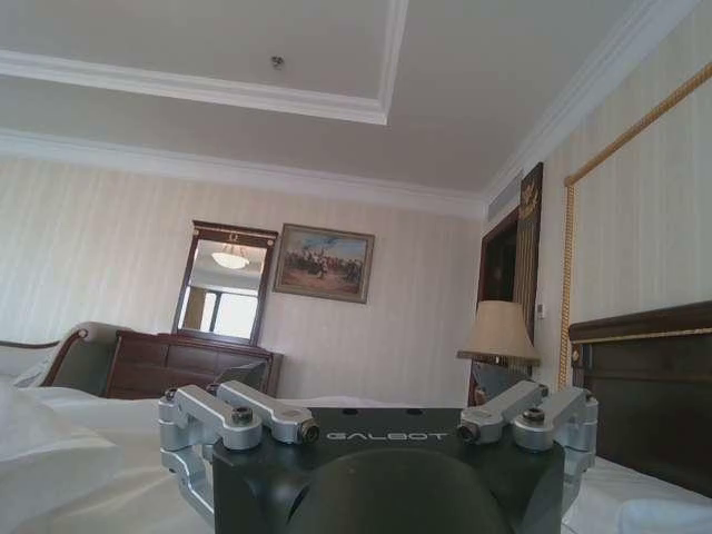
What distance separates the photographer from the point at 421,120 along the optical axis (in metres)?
2.808

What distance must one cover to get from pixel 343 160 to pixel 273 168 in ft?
2.210

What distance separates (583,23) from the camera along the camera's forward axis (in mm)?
1913

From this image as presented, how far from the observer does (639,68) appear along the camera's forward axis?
176.8 centimetres

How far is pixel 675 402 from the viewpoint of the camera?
49.93 inches

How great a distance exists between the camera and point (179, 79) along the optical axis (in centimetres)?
286.9

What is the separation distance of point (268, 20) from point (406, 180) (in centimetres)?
176.2

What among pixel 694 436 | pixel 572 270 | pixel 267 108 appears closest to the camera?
pixel 694 436

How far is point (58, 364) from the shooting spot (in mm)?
2775

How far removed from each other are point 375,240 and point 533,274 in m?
1.488

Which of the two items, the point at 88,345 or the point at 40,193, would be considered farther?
the point at 40,193

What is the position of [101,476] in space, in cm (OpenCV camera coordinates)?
(-18.8, 15.6, 32.6)

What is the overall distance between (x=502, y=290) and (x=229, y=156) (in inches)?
98.24

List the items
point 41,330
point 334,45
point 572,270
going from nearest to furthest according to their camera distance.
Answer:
point 572,270 → point 334,45 → point 41,330

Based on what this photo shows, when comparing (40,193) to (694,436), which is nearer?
(694,436)

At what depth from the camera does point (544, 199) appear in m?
2.532

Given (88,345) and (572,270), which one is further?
(88,345)

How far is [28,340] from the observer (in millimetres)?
3464

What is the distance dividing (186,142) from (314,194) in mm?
1118

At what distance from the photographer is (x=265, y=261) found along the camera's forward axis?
361.0 centimetres

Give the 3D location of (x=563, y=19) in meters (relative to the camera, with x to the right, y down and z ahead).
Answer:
(0.936, -1.109, 1.907)

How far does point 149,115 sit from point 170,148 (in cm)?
52.9

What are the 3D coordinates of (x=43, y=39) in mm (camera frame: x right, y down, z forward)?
(-1909, -1434, 2681)
